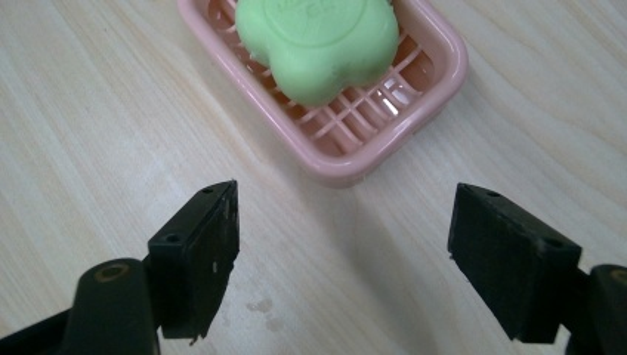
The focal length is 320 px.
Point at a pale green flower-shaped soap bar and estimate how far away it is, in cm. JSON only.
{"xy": [323, 40], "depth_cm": 11.5}
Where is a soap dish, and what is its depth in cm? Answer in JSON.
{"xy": [340, 136], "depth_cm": 15.0}
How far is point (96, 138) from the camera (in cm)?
17.4
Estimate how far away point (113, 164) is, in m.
0.172
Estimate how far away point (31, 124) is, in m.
0.178
